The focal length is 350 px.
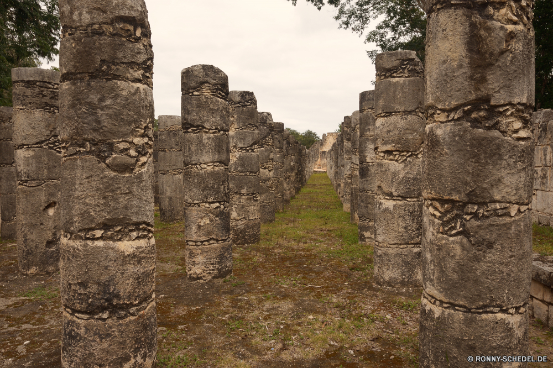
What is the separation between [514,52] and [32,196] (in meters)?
8.79

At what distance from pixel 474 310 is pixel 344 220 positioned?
35.5ft

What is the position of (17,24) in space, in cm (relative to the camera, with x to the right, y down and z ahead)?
(-926, -572, 1256)

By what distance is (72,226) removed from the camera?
12.5ft

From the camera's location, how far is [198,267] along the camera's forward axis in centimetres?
736

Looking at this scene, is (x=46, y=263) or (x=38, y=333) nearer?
(x=38, y=333)

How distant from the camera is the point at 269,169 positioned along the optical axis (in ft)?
45.9

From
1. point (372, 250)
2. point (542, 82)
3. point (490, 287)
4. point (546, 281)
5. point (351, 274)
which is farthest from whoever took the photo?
point (542, 82)

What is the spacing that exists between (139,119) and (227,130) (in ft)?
12.1

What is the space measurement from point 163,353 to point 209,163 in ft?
12.6

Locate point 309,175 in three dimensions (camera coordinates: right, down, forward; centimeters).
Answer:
(414, -106, 4350)

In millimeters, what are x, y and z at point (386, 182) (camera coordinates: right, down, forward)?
(2154, -38, 6863)

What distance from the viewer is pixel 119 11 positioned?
3.83m

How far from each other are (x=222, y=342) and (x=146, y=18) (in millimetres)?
4317

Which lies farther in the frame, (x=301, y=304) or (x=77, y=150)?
(x=301, y=304)

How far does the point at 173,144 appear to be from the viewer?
13.2m

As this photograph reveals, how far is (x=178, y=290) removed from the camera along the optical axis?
6.93 meters

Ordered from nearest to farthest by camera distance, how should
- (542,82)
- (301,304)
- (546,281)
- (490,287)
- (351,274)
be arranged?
1. (490,287)
2. (546,281)
3. (301,304)
4. (351,274)
5. (542,82)

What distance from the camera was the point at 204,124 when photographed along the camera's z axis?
731 centimetres

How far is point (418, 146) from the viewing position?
6.66 meters

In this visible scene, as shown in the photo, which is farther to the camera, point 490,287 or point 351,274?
point 351,274

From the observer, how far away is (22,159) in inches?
299

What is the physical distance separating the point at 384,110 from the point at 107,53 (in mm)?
4998
